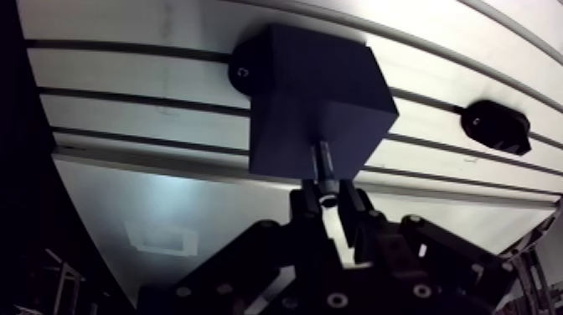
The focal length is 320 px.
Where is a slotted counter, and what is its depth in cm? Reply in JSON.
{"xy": [126, 117], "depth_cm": 26.3}
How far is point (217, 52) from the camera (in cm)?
22.0
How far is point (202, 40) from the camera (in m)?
0.21
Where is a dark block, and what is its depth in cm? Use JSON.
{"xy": [310, 83], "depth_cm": 17.0}
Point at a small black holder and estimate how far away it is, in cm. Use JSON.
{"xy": [496, 126], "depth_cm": 25.5}
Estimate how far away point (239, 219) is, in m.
0.38
